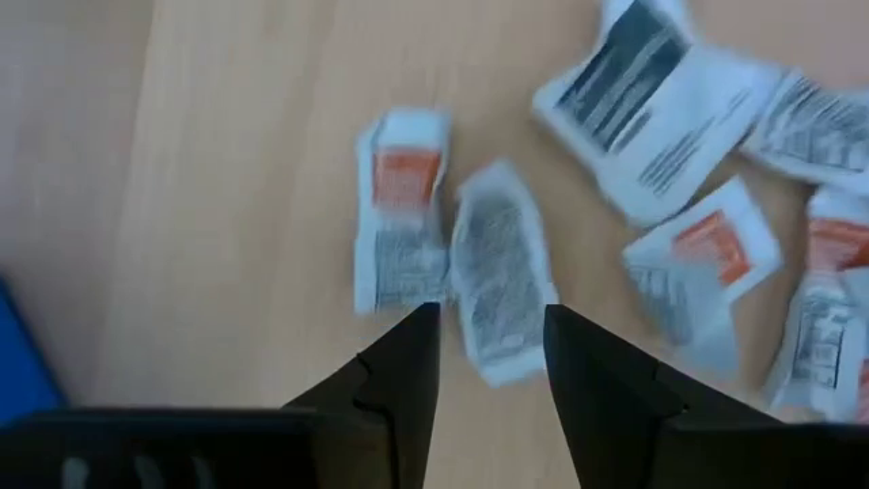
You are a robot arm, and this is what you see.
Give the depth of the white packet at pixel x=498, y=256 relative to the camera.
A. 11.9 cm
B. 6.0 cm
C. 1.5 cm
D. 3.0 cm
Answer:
A
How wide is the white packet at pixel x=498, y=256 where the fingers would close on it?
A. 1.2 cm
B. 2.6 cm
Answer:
B
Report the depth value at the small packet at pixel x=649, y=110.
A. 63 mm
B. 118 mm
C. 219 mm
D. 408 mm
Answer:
B
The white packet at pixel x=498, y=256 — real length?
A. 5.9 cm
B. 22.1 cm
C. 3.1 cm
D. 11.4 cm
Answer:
A
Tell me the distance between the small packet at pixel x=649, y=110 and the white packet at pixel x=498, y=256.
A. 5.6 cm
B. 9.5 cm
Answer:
A
